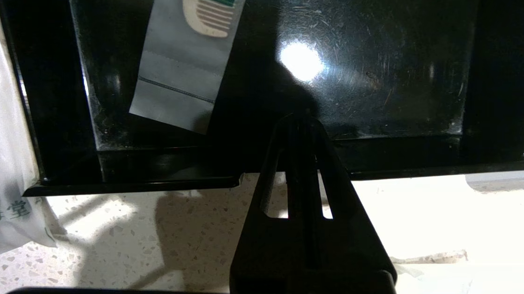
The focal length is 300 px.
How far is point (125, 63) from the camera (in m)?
0.157
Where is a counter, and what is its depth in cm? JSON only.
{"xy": [113, 238], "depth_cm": 18.4}
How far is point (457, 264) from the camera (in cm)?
19.3
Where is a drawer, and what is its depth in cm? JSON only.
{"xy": [394, 84], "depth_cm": 16.7}
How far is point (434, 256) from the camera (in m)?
0.199
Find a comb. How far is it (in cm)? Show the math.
Pixel: (190, 46)
Endpoints: (147, 27), (230, 51)
Span in pixels = √((230 - 147)² + (51 - 27)²) = 86 px
True span ≈ 4.3 cm
Depth = focal length · true span / span in pixels = 300 · 4.3 / 86 = 15.0 cm
